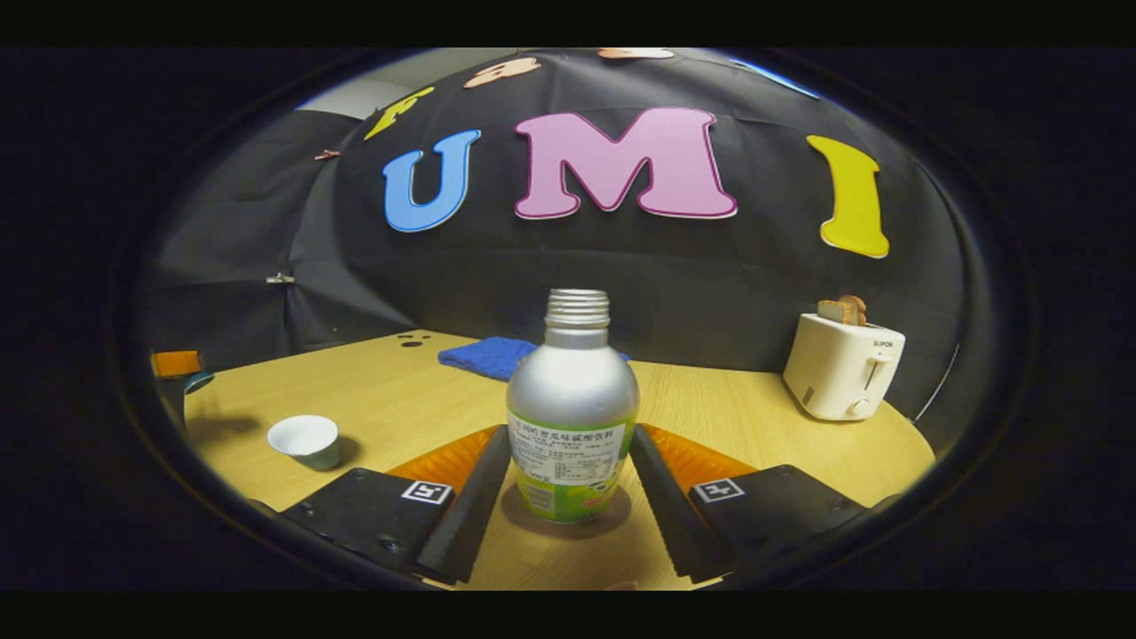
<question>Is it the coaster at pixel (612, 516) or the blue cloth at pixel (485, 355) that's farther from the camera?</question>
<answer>the blue cloth</answer>
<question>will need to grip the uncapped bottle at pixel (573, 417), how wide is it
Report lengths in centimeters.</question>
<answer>about 5.9cm</answer>
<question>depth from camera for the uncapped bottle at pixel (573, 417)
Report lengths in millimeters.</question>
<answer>about 105mm</answer>
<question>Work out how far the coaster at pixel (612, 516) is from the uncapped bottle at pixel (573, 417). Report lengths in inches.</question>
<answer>about 4.7in</answer>
